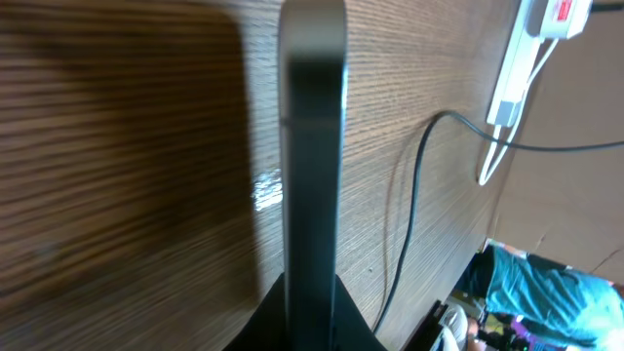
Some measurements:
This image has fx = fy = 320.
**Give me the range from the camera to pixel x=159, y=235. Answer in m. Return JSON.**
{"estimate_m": 0.095}

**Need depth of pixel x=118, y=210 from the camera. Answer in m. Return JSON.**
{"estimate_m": 0.084}

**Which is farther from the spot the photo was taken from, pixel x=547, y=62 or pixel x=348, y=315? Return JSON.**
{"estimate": "pixel x=547, y=62"}

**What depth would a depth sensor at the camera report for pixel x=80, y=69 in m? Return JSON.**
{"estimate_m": 0.068}

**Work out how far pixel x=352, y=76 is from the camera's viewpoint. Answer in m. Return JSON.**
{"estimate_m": 0.148}

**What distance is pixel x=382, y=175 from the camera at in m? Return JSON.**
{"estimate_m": 0.206}

